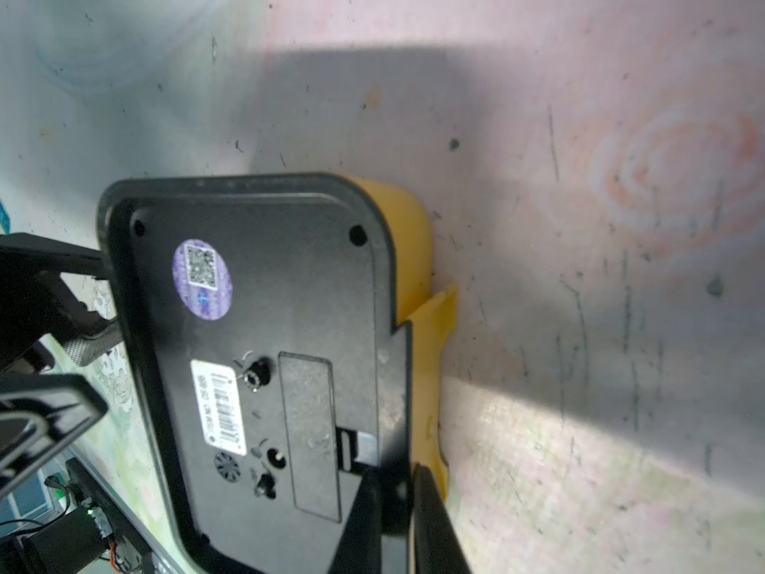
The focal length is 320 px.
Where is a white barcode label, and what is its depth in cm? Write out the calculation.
Pixel: (222, 402)
Endpoints: (212, 363), (224, 450)
Apparent size = √((224 - 212)² + (450 - 363)²) = 88 px
True size ≈ 3.5 cm
Distance = focal length · true size / apparent size = 320 · 3.5 / 88 = 12.7 cm
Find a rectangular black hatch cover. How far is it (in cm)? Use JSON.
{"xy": [308, 432], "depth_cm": 10.8}
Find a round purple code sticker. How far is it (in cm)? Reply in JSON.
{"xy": [201, 278], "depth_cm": 10.7}
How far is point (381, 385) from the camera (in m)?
0.086
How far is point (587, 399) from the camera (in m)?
0.097
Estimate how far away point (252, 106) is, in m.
0.137
